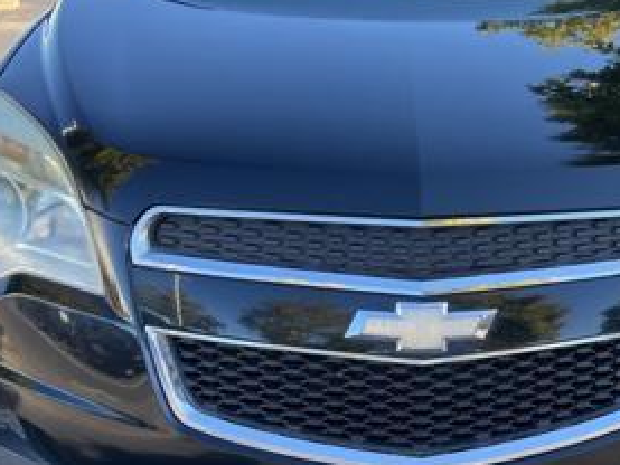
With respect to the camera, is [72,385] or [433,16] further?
[433,16]

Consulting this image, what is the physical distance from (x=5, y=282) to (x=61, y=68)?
58 cm

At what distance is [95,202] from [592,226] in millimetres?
883

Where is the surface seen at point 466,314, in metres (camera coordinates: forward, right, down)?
(1.92, 0.27, 0.14)

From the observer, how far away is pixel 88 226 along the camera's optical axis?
6.83ft

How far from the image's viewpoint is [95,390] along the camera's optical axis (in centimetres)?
203

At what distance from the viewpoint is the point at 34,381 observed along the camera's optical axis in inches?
81.6

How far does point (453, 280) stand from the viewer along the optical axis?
1918 mm

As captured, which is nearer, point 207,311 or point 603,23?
point 207,311

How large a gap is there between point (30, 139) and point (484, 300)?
942 mm

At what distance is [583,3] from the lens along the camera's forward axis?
297 cm

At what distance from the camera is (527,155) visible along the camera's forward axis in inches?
80.9

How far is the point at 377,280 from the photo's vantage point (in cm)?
193

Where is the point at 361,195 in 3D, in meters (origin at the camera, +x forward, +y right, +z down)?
(1.97, 0.09, -0.06)

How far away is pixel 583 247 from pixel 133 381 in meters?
0.82

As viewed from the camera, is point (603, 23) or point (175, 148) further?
point (603, 23)

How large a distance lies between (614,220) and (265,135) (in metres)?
0.66

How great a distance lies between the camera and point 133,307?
2011 millimetres

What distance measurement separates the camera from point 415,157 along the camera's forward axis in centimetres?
204

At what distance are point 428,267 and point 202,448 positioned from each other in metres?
0.50

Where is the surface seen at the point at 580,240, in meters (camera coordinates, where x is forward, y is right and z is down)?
(1.96, 0.48, 0.01)
